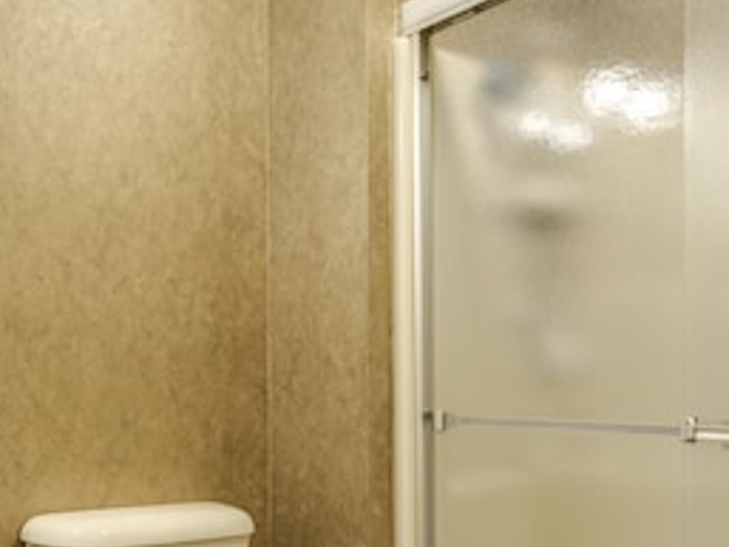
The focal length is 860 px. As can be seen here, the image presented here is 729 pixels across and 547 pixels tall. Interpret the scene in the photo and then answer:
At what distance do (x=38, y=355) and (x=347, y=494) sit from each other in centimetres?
71

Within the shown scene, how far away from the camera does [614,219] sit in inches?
63.3

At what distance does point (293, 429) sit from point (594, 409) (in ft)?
2.17

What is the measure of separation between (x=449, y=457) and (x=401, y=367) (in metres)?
0.21

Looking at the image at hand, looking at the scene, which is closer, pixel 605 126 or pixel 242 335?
pixel 605 126

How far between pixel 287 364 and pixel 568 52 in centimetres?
86

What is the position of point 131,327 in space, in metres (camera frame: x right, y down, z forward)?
(-0.49, 0.11, 1.75)

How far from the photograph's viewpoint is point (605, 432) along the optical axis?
1.59 m

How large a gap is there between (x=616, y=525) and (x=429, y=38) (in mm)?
1048

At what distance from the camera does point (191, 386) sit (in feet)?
6.07

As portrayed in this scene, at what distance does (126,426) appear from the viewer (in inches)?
67.8

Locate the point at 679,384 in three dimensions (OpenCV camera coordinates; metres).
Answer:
(0.50, 0.19, 1.50)

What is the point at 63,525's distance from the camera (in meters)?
1.49

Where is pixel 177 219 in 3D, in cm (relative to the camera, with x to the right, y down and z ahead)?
(-42, -12, 186)

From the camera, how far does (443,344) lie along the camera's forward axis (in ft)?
6.09

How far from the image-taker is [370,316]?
5.96ft

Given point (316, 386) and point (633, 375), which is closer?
point (633, 375)

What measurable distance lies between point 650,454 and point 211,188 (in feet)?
3.41

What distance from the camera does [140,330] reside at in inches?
69.6

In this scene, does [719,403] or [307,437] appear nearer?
[719,403]

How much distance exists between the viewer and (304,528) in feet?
6.22
